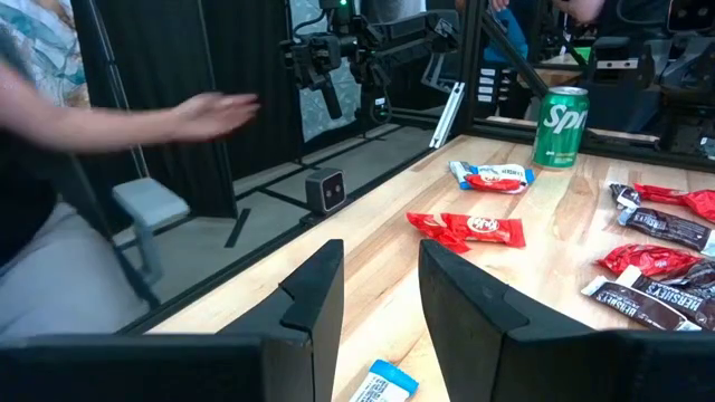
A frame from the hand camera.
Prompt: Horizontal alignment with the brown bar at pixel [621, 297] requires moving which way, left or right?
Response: Right

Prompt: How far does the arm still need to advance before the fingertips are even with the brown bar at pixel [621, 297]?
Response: 0.16 m

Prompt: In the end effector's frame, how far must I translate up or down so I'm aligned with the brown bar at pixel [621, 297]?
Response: 0.13 m down

